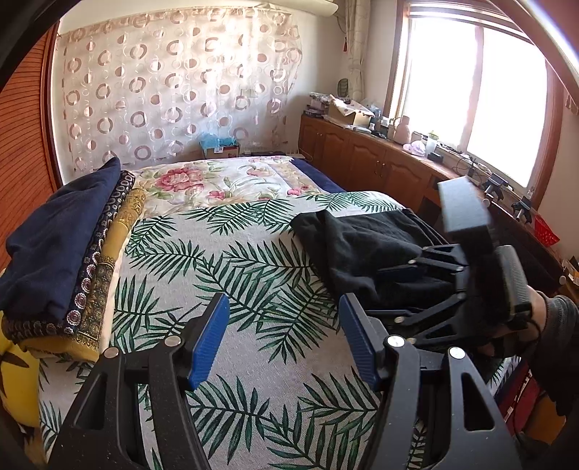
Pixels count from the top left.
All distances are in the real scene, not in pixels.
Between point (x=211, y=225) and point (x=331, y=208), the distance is 0.216 meters.
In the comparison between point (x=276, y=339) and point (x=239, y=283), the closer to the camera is point (x=276, y=339).
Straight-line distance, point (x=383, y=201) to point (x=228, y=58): 1.823 meters.
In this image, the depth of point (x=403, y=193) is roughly 1.254 meters.
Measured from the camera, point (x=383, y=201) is 0.456 meters away.
